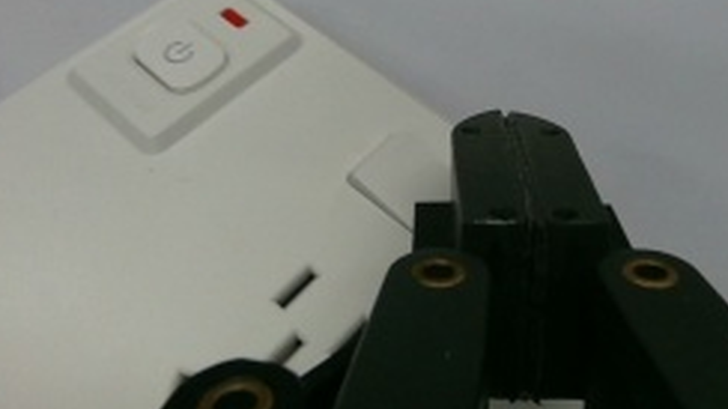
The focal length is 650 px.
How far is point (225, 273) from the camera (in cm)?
10.4
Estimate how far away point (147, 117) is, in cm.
12.0
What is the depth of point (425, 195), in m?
0.112
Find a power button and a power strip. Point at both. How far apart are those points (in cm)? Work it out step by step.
Power button: pixel (180, 58), depth ~ 12.7 cm
Power strip: pixel (147, 228), depth ~ 10.8 cm
Offset in the image plane ~ 3.1 cm
Depth offset = 12.7 - 10.8 = 1.9 cm
Straight-line distance = sqrt(offset in the image plane**2 + depth offset**2) = sqrt(3.1**2 + 1.9**2) = 3.6 cm
